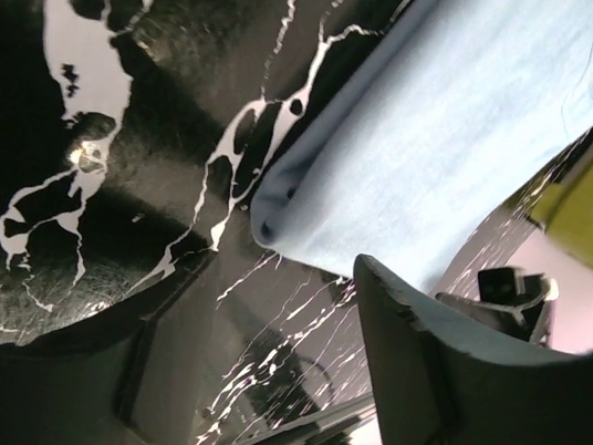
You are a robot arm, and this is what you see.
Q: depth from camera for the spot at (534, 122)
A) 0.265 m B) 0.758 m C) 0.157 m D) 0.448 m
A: A
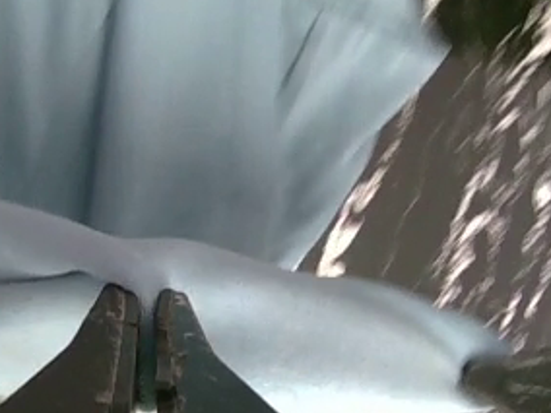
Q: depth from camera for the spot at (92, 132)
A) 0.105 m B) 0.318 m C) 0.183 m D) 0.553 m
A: B
